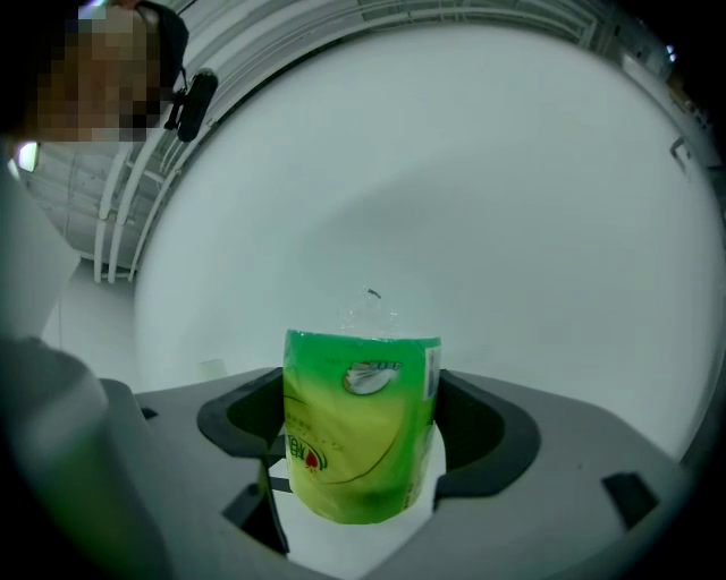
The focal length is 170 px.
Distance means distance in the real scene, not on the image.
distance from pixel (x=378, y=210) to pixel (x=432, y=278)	0.112 metres
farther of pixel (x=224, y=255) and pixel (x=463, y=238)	Pixel (x=224, y=255)
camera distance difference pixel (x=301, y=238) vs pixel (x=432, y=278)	0.061 metres
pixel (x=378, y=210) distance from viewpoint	0.210 metres
